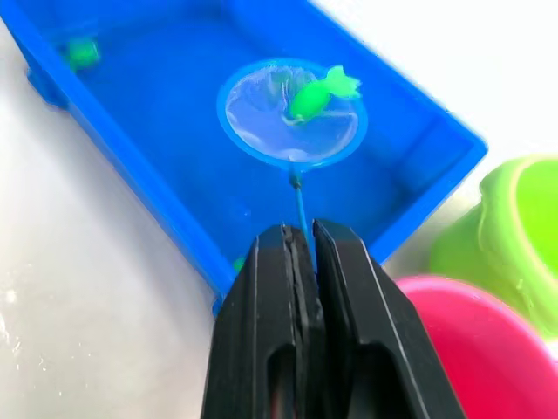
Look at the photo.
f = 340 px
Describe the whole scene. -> A black gripper holds a small blue scoop with a green toy fish resting on it, above a blue rectangular tray. Other green bits are visible in the tray. A green container and a pink container sit to the right on a pale surface.
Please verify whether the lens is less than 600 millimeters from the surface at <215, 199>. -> yes
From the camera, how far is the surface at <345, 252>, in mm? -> 70 millimeters
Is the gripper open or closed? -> The gripper is closed around a thin blue handle.
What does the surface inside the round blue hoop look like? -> Thin, translucent and wrinkled
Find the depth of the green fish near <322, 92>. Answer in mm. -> 190 millimeters
